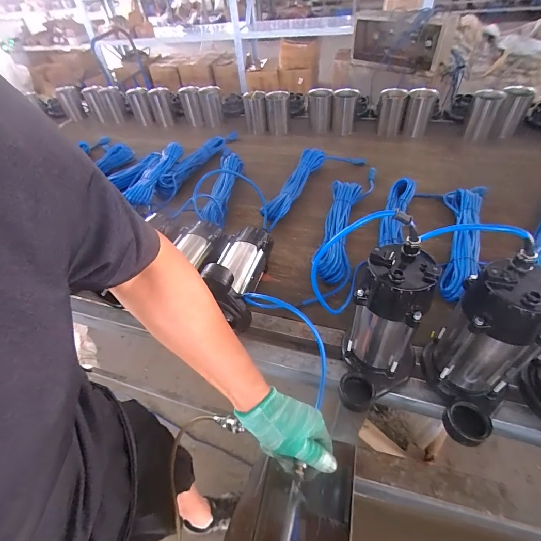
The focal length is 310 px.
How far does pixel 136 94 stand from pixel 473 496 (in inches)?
64.50

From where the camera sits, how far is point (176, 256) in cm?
37.7

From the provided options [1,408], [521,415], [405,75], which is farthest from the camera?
[405,75]

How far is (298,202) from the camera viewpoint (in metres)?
0.90

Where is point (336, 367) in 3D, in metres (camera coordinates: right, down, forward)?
(0.118, 0.173, 0.556)

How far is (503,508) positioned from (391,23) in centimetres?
213.0

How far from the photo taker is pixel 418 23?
5.243 ft

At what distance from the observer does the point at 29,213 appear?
0.19 m

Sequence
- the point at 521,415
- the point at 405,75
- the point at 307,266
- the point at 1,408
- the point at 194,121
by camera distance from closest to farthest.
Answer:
the point at 1,408, the point at 521,415, the point at 307,266, the point at 194,121, the point at 405,75

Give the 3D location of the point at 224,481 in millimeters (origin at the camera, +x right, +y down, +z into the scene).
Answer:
(-166, 750, 1108)

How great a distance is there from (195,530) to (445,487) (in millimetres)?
905

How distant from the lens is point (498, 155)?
970mm

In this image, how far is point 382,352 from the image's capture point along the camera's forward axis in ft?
1.62

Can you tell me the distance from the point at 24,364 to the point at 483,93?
1.26 metres

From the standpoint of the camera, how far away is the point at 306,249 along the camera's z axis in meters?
0.77

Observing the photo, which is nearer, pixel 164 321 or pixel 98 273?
pixel 98 273

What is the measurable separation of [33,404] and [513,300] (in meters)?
0.47

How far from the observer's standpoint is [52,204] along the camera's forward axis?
0.21m

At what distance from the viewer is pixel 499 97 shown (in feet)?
3.08

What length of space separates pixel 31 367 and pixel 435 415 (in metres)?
0.56

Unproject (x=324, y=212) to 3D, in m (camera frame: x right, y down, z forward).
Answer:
(0.147, -0.160, 0.848)

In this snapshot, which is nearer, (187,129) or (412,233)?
(412,233)
